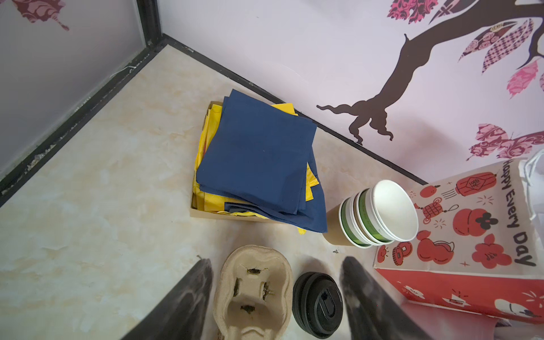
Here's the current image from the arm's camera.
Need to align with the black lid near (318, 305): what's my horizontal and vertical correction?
73 millimetres right and 248 millimetres down in the gripper's frame.
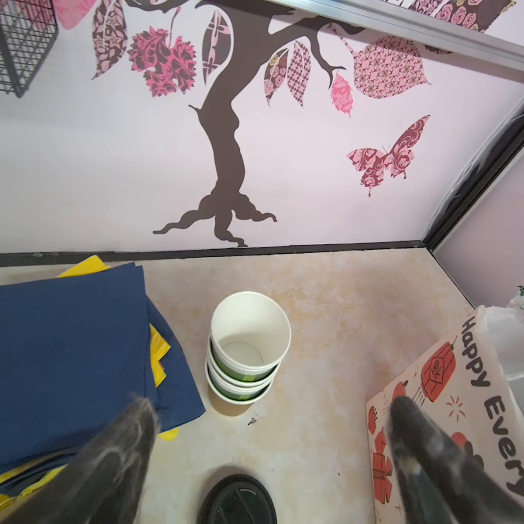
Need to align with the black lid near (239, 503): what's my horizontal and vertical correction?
31 millimetres left and 298 millimetres down in the gripper's frame.
